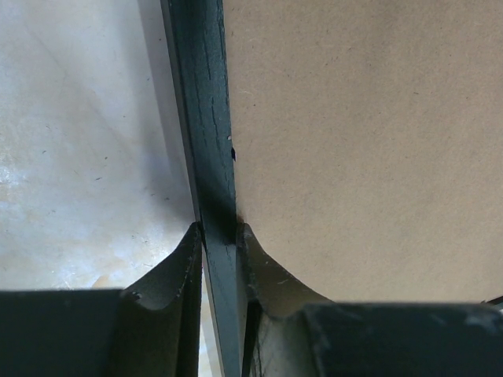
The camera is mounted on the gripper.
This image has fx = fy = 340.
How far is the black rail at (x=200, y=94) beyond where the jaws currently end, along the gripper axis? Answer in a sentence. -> In the pointing direction, the distance still to close between the jaws and the black rail at (x=200, y=94) is 0.6 in.
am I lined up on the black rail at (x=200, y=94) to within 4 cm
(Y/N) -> N
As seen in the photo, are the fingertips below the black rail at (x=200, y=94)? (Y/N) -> Y.
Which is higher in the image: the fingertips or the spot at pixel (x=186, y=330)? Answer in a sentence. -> In the image, the fingertips appear higher than the spot at pixel (x=186, y=330).
